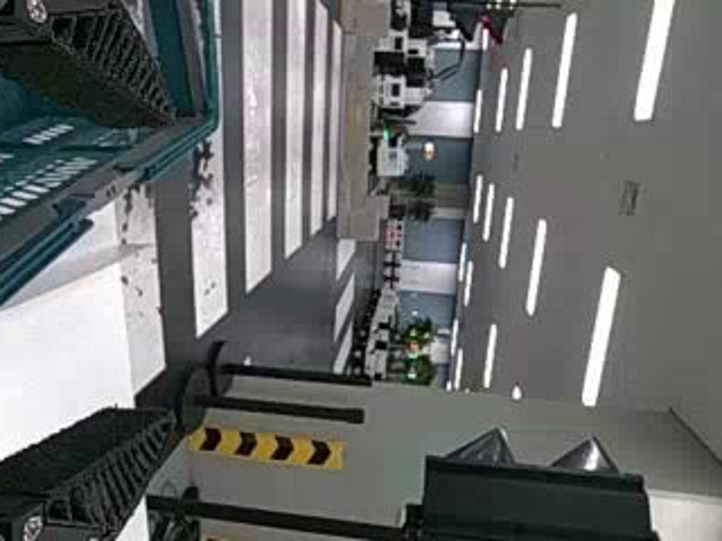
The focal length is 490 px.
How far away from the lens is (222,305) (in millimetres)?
2821

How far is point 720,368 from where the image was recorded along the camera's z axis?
254.6 centimetres

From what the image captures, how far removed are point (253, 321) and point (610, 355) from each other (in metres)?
2.791

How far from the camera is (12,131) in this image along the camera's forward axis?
1.214 feet

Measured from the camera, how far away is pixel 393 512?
2449 millimetres

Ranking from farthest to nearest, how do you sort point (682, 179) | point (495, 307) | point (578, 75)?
point (495, 307), point (578, 75), point (682, 179)

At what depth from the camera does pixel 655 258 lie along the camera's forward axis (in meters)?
3.319

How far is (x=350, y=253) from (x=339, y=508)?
592.7 cm

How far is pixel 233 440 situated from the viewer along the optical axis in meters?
2.491

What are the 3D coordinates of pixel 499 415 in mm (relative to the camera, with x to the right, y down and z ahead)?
(799, 841, 2827)

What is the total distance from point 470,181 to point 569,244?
30.334ft

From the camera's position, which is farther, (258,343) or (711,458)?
(258,343)

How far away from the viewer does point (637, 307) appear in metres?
3.503

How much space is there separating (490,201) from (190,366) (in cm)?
906.2

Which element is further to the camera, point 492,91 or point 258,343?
point 492,91

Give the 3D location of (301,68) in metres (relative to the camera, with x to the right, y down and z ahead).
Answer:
(-0.507, -1.709, 4.112)

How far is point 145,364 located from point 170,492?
29.14 inches

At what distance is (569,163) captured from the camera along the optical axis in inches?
210.05

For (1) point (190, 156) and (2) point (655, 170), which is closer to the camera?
(1) point (190, 156)

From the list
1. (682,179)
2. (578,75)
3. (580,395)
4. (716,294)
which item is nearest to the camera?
(716,294)

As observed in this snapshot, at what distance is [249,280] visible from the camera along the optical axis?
10.696 feet

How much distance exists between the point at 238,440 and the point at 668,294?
273.9cm

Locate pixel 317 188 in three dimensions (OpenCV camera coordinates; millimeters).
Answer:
(-461, -860, 5106)
